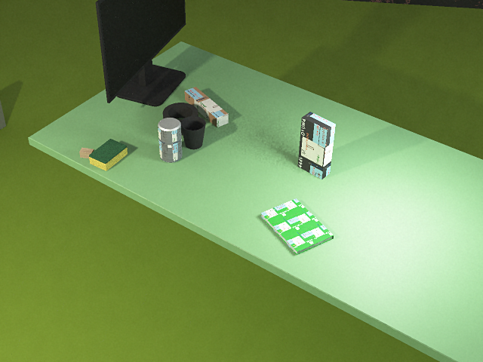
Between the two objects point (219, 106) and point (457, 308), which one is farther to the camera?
point (219, 106)

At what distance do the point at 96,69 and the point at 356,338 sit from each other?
2.07m

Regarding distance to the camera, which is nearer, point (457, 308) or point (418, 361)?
point (457, 308)

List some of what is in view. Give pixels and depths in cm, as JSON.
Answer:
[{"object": "cup", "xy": [193, 131], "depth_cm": 223.5}, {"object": "sponge", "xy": [108, 154], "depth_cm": 221.2}]

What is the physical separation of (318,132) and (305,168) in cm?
15.2

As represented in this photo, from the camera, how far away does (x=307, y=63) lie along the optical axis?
158.41 inches

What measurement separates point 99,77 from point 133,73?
1549mm

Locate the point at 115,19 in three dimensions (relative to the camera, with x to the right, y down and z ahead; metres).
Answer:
(-0.366, -0.468, 2.201)

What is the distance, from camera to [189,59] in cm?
268.8

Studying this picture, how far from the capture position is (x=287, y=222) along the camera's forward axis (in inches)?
80.11

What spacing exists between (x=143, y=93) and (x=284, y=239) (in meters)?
0.81

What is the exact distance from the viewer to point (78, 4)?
14.762 ft

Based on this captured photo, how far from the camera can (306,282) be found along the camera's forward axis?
1887mm

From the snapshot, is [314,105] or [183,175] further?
[314,105]

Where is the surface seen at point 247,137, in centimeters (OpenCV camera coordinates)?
(2.0, -13.4, 234.2)

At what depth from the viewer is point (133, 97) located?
2.48m

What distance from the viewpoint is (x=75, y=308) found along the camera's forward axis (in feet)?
8.91

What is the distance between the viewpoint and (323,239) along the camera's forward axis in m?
1.99
